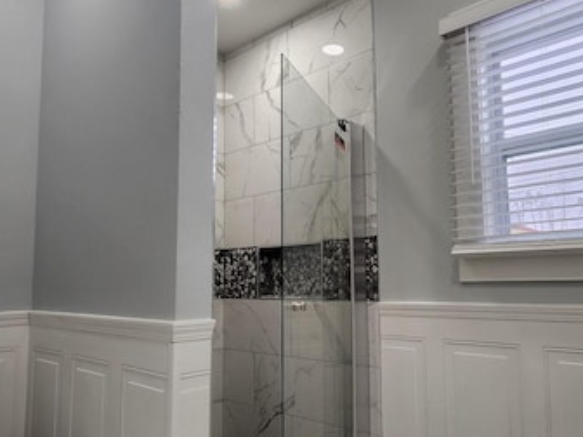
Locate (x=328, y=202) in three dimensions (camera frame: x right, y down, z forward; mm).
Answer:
(169, -65, 1964)

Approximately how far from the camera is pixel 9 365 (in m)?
2.14

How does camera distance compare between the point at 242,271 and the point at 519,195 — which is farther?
the point at 242,271

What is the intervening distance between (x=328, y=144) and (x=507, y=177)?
29.2 inches

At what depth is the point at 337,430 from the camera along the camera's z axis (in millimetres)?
1905

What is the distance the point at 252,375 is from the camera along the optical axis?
2.54 meters

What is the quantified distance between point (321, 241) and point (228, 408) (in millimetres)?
1342

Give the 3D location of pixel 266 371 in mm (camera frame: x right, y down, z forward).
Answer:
(-109, 780, 2388)

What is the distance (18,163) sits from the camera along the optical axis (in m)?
2.28

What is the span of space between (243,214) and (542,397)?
1.87m

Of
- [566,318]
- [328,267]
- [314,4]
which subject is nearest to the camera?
[566,318]

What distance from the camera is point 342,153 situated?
2140 millimetres

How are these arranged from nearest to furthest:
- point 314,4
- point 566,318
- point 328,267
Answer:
point 566,318 → point 328,267 → point 314,4

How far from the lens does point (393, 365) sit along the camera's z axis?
6.60 ft

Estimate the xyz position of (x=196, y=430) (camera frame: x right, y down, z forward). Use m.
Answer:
(-0.27, 0.63, 1.41)

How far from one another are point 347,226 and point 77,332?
115 cm

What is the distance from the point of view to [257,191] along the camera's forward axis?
278 centimetres

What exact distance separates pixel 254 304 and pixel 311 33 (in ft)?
4.90

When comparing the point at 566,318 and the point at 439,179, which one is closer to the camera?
the point at 566,318

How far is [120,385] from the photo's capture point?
160 centimetres

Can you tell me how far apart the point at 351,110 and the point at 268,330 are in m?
1.21

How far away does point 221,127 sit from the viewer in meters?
3.09
